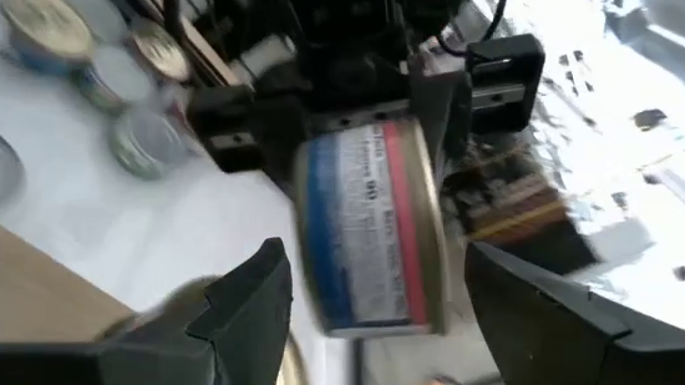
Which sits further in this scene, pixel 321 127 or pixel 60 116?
pixel 60 116

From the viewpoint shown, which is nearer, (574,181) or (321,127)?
(321,127)

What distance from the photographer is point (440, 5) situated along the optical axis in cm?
24.6

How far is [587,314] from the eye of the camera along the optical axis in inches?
2.51

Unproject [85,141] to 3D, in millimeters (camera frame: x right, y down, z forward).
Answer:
(-277, -55, 435)

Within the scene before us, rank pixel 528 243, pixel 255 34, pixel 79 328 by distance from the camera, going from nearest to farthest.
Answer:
pixel 79 328 → pixel 255 34 → pixel 528 243

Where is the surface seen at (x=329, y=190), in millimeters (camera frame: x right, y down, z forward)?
(-4, -1, 136)

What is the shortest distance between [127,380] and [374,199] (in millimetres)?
98

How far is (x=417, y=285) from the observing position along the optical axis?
129 mm

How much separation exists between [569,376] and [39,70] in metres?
0.517

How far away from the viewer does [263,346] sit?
7.8 centimetres

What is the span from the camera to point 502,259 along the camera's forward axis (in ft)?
0.297

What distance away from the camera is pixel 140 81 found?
50.6 cm

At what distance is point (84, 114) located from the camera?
449 millimetres

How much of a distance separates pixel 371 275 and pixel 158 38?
571mm

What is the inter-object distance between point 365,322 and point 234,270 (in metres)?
0.062

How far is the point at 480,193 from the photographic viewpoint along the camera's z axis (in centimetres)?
548.9

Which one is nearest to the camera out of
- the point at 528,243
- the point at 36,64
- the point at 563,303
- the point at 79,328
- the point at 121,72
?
the point at 563,303

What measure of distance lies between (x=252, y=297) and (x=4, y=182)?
1.265 feet

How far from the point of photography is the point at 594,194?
15.314 ft

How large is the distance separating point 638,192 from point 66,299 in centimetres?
532.9

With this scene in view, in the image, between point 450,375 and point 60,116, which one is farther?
point 450,375

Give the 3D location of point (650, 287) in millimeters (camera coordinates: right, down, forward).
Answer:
(3517, 1080, 4509)
